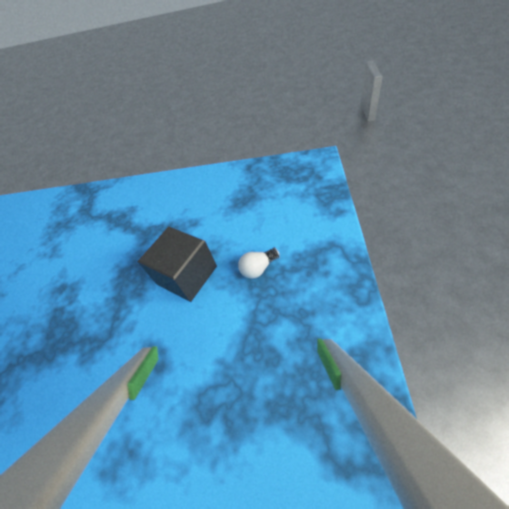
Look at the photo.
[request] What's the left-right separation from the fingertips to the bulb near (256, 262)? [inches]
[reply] 0.5in right
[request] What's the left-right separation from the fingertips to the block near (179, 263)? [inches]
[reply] 2.0in left
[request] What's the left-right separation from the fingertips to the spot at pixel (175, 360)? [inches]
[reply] 2.1in left
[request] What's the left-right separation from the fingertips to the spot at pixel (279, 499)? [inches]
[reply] 0.9in right
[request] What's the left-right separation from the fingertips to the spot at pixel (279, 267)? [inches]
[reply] 1.3in right
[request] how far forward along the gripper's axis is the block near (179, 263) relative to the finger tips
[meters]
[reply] 0.105m
